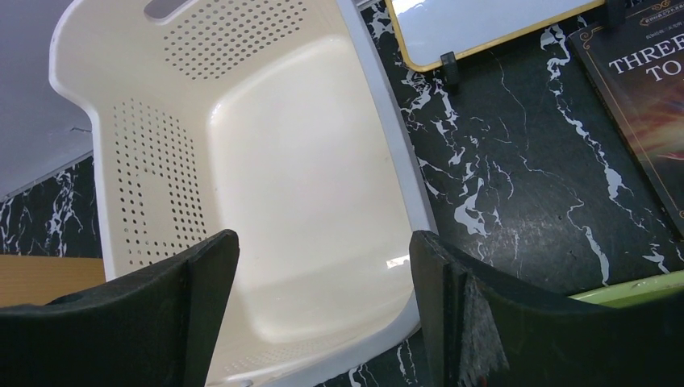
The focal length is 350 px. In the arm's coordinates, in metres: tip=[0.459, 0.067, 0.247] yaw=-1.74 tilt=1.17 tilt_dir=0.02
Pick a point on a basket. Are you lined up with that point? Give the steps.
Basket: pixel (231, 92)
Going straight down, the gripper lands at: (419, 265)
Gap right in the picture ≈ -0.237 m
Gap up in the picture ≈ 0.240 m
Picture right, in the arm's axes = (cos(yaw), sin(yaw)) = (cos(-1.74), sin(-1.74)) = (-0.168, -0.986)
Picture up, in the arm's axes = (-sin(yaw), cos(yaw)) = (0.986, -0.168)
Move = gap right * picture right + gap up * picture up = -0.237 * (-0.168, -0.986) + 0.240 * (0.986, -0.168) = (0.276, 0.193) m
Goal = tip + move = (0.459, 0.067) + (0.276, 0.193) = (0.735, 0.260) m
Length of the move = sqrt(0.276^2 + 0.193^2) = 0.337 m
Lined up (within 0.02 m)? 0.337 >= 0.02, so no
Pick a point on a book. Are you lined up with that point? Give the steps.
Book: pixel (630, 54)
Going straight down, the gripper lands at: (419, 265)
Gap right in the picture ≈ 0.204 m
Gap up in the picture ≈ 0.180 m
Picture right, in the arm's axes = (cos(yaw), sin(yaw)) = (cos(-1.74), sin(-1.74)) = (-0.168, -0.986)
Picture up, in the arm's axes = (-sin(yaw), cos(yaw)) = (0.986, -0.168)
Move = gap right * picture right + gap up * picture up = 0.204 * (-0.168, -0.986) + 0.180 * (0.986, -0.168) = (0.143, -0.231) m
Goal = tip + move = (0.459, 0.067) + (0.143, -0.231) = (0.602, -0.164) m
Length of the move = sqrt(0.143^2 + (-0.231)^2) = 0.272 m
Lined up (within 0.02 m)? 0.272 >= 0.02, so no
